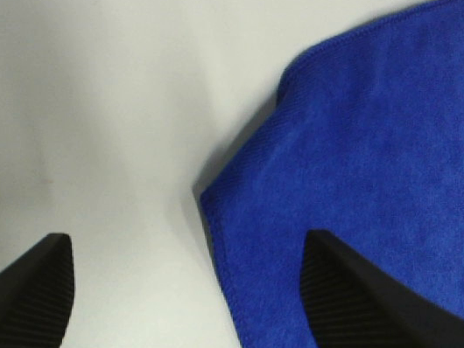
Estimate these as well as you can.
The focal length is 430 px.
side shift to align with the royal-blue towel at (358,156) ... Right: 8.4 cm
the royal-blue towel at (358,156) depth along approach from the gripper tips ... 9.2 cm
